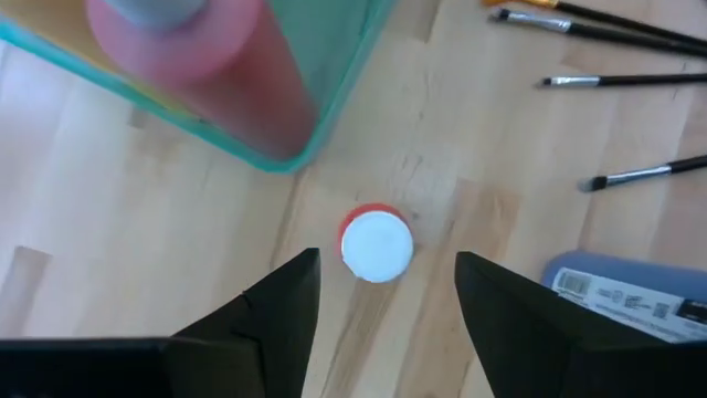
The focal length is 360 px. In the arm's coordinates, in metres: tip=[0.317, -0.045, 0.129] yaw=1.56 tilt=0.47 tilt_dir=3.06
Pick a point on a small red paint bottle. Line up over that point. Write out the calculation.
Small red paint bottle: at (377, 243)
Where the gripper would land: (381, 261)
Offset right in the picture ≈ -0.002 m
Offset up in the picture ≈ 0.006 m
Picture right, in the arm's axes = (cos(yaw), sin(yaw)) = (cos(1.56), sin(1.56)) = (0.011, 1.000)
Picture up, in the arm's axes = (-sin(yaw), cos(yaw)) = (-1.000, 0.011)
Move = offset right * picture right + offset up * picture up = -0.002 * (0.011, 1.000) + 0.006 * (-1.000, 0.011) = (-0.006, -0.002) m
Target = tip + move = (0.317, -0.045) + (-0.006, -0.002) = (0.311, -0.047) m
Length of the move = sqrt((-0.006)^2 + (-0.002)^2) = 0.006 m
Lined up already (within 0.02 m)? 0.006 < 0.02, so yes
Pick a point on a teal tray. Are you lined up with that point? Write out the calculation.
Teal tray: at (330, 105)
Where the gripper would land: (381, 261)
Offset right in the picture ≈ -0.023 m
Offset up in the picture ≈ 0.097 m
Picture right, in the arm's axes = (cos(yaw), sin(yaw)) = (cos(1.56), sin(1.56)) = (0.011, 1.000)
Picture up, in the arm's axes = (-sin(yaw), cos(yaw)) = (-1.000, 0.011)
Move = offset right * picture right + offset up * picture up = -0.023 * (0.011, 1.000) + 0.097 * (-1.000, 0.011) = (-0.097, -0.022) m
Target = tip + move = (0.317, -0.045) + (-0.097, -0.022) = (0.220, -0.067) m
Length of the move = sqrt((-0.097)^2 + (-0.022)^2) = 0.099 m
Lined up (within 0.02 m)? 0.099 >= 0.02, so no
